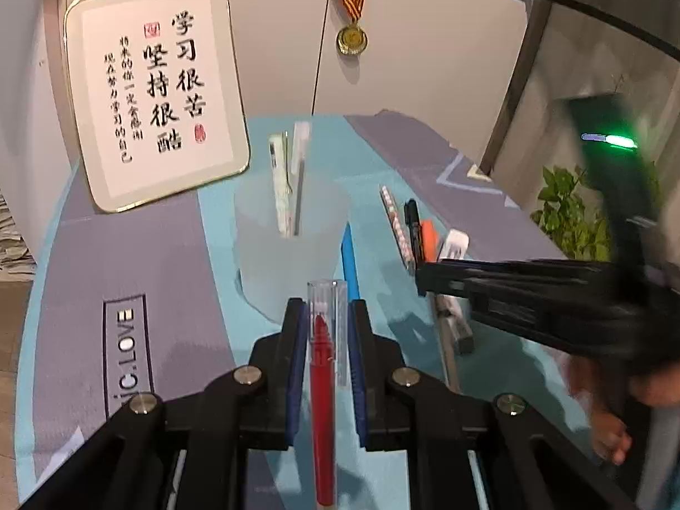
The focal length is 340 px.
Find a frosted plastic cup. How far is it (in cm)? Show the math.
Location: (278, 268)
Edges: (236, 247), (339, 249)
Apparent span = sqrt((339 - 236)^2 + (249 - 247)^2) = 103 px
Real span: about 7.0 cm
Depth = focal length * real span / apparent span = 340 * 7.0 / 103 = 23.1 cm
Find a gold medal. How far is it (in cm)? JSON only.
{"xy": [352, 42], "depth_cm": 61.8}
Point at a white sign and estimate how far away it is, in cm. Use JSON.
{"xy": [154, 82], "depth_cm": 30.4}
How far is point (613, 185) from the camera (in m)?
0.092
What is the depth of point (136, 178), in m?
0.317
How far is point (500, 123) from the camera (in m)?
0.885
